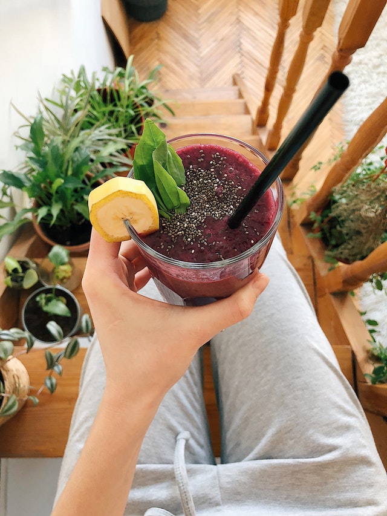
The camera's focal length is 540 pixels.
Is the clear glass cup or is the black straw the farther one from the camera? The clear glass cup.
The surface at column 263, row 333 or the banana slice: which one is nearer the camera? The banana slice.
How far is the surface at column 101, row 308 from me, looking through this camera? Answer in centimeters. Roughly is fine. 33 centimeters.
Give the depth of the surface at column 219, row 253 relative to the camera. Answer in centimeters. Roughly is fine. 30 centimeters.
